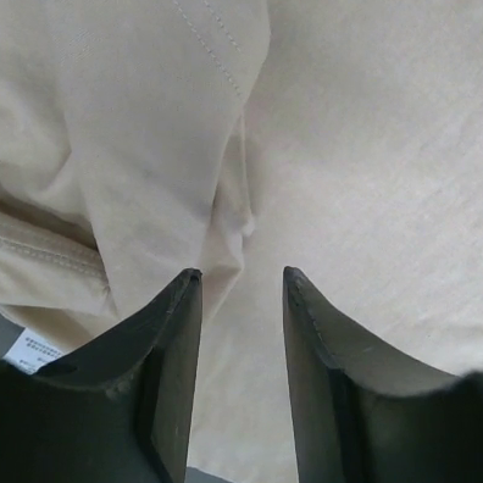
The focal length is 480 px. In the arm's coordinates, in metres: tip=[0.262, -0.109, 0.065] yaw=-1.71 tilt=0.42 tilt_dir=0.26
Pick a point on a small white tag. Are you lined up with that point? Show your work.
Small white tag: at (31, 351)
Spot straight below the gripper: (263, 207)
Error right in the picture ≈ -0.111 m
Error up in the picture ≈ -0.077 m
Picture right, in the arm's axes = (cos(yaw), sin(yaw)) = (cos(-1.71), sin(-1.71)) = (-0.139, -0.990)
Picture up, in the arm's axes = (-sin(yaw), cos(yaw)) = (0.990, -0.139)
Move = error right · picture right + error up · picture up = -0.111 · (-0.139, -0.990) + (-0.077) · (0.990, -0.139) = (-0.061, 0.121) m
Goal = tip + move = (0.262, -0.109) + (-0.061, 0.121) = (0.201, 0.012) m
Length of the move = √((-0.061)² + 0.121²) = 0.136 m
Lined up (within 0.02 m)? 0.136 ≥ 0.02, so no
